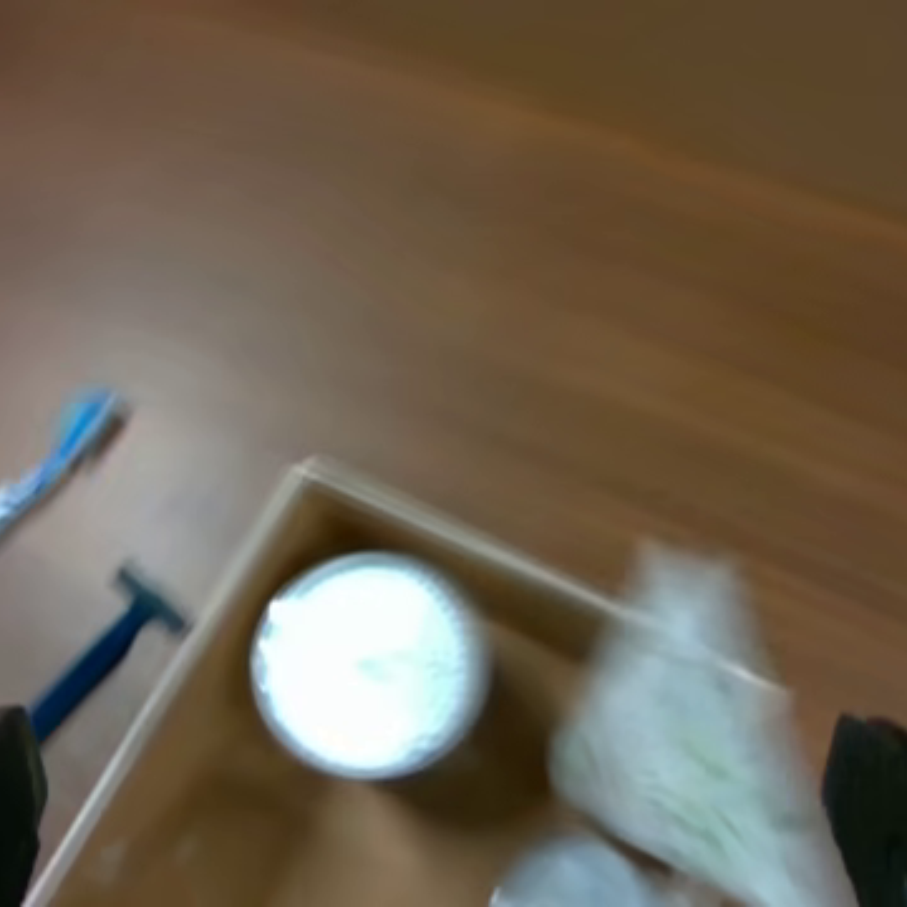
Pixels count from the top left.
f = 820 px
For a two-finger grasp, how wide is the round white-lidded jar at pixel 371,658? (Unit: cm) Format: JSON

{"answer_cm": 8.4}

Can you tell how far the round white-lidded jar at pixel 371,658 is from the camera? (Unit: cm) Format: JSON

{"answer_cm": 29.8}

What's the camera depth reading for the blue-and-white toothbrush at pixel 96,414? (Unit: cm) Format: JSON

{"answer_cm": 43.5}

